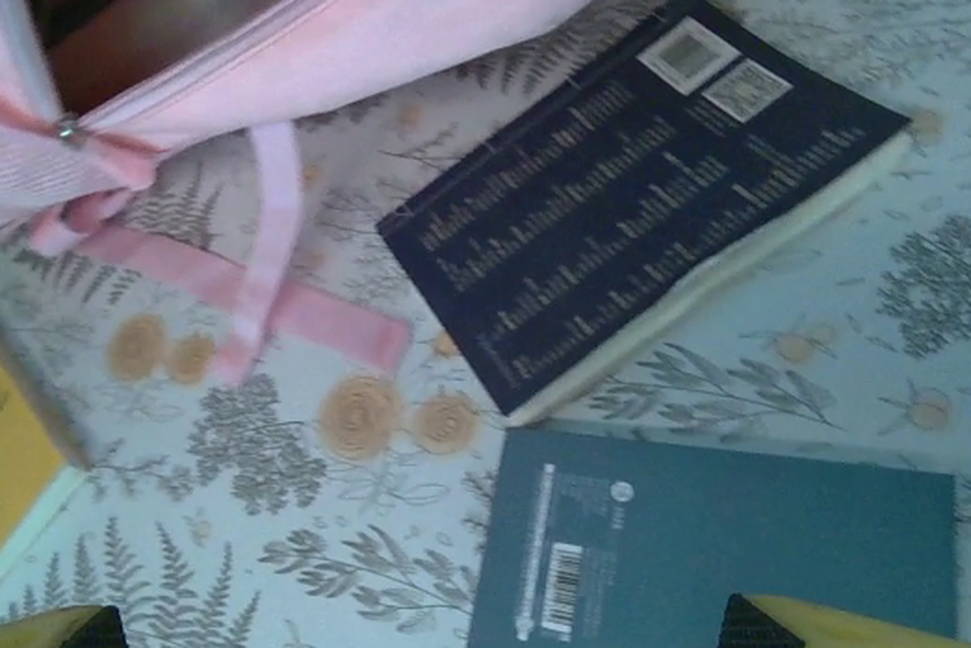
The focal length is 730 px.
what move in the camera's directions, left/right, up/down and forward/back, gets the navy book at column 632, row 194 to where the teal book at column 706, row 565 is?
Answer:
Right 0.6 cm, down 13.9 cm, back 6.4 cm
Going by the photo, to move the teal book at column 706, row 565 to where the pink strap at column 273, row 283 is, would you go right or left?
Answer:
Left
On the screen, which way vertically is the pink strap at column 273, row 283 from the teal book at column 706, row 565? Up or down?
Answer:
Up
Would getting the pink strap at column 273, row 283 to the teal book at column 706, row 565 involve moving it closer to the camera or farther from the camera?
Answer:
Closer
